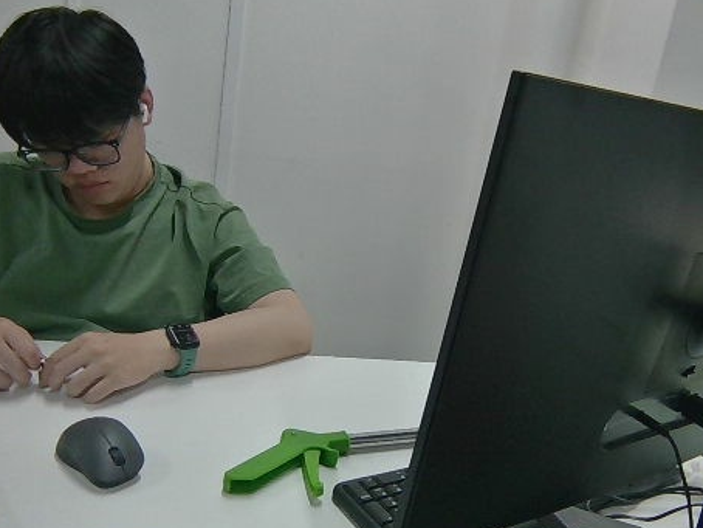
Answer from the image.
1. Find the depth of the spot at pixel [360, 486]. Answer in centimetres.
~74.3 cm
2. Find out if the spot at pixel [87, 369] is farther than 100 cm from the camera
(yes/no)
No
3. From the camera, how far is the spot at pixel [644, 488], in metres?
~0.825 m
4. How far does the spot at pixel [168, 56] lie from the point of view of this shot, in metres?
~2.099 m
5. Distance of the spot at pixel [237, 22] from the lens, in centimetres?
~210.1 cm
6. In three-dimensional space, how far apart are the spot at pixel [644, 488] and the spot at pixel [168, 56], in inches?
~69.4 in
